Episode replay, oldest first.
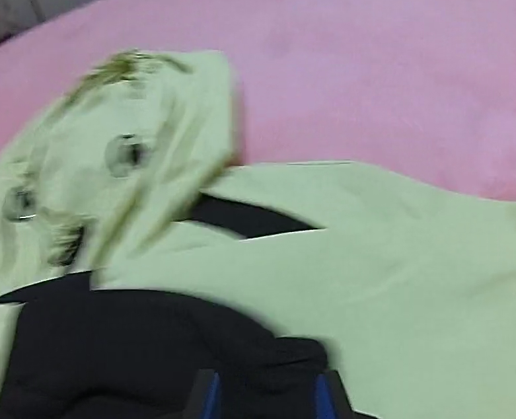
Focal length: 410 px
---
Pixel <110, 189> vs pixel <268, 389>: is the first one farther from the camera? Yes.
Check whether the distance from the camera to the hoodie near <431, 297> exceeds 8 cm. Yes.
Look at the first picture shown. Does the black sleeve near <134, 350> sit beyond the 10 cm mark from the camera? Yes.
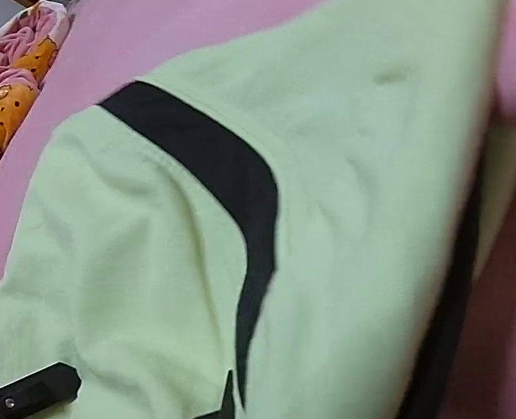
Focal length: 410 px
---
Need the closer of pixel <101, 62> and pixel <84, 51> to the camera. Pixel <101, 62>.
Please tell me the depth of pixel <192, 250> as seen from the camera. About 15.7 cm.
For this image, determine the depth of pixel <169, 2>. About 42.7 cm.
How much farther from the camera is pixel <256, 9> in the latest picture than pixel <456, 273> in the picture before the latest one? 7.2 cm.
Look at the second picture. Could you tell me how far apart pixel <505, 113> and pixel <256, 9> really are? About 19.9 cm.
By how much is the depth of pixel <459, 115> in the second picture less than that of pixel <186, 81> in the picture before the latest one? 27.6 cm.
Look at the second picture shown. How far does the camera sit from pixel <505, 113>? About 11.0 cm.
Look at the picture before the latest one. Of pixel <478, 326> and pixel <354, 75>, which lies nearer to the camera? Pixel <478, 326>.
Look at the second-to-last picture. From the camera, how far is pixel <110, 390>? About 16.4 cm.
